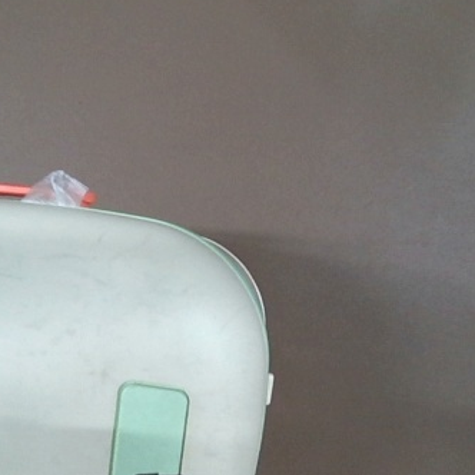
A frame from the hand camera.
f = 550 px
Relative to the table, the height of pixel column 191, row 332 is 18 cm.
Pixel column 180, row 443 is 18 cm above the table.
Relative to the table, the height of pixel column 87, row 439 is 18 cm.
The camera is 38 cm above the table.
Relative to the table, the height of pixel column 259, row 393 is 17 cm.
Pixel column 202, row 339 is 18 cm above the table.
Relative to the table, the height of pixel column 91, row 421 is 18 cm.
